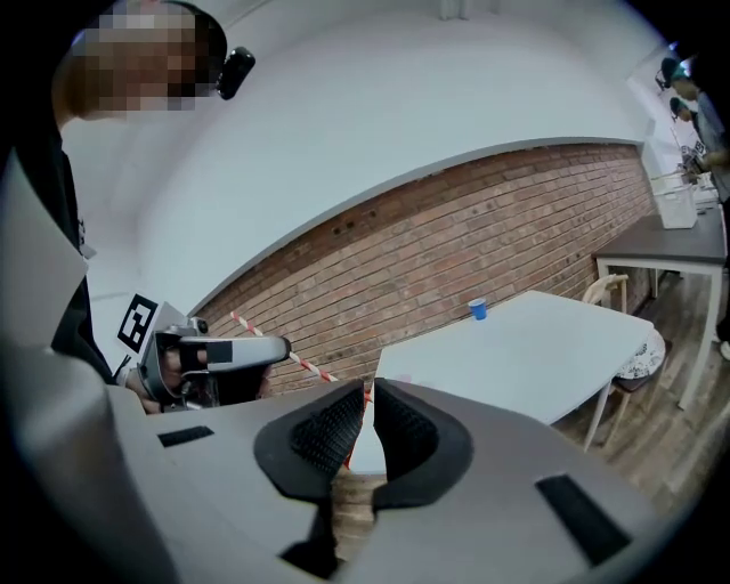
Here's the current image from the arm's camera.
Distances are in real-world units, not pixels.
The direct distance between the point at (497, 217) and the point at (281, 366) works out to 1556 millimeters.
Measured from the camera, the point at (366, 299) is 870 millimeters away.
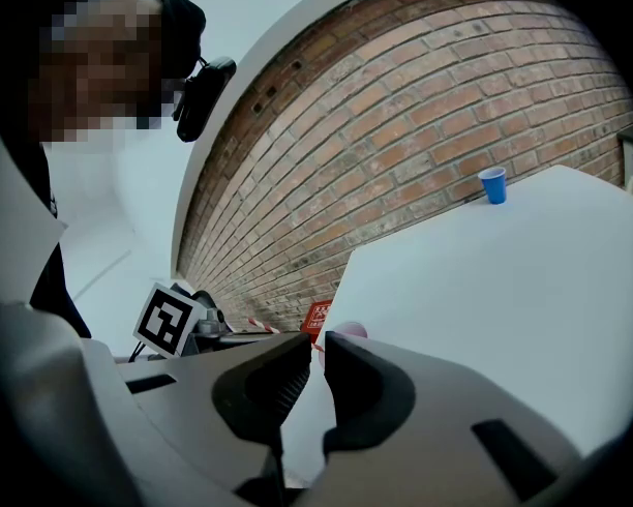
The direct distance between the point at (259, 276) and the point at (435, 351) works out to 993 millimeters.
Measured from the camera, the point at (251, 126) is 474 millimeters away.
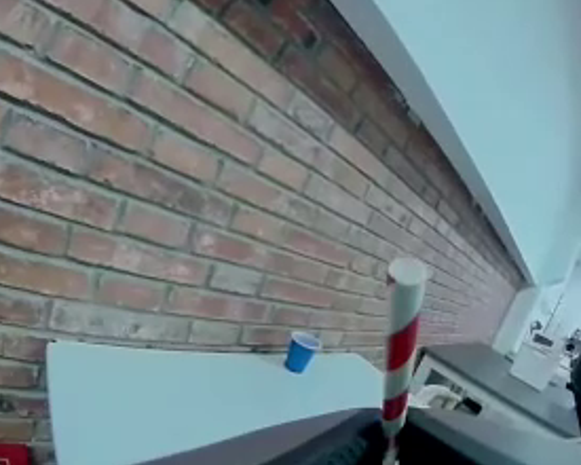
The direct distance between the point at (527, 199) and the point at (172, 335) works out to 1586 millimeters.
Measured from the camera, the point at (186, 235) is 584 millimeters away.
